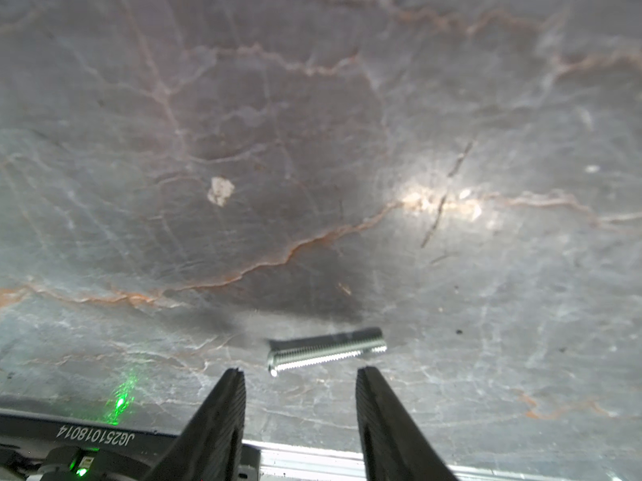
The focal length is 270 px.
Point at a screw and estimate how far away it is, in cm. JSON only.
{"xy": [350, 344], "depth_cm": 9.6}
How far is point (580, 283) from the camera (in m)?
0.074
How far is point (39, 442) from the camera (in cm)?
16.3
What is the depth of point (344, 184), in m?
0.062
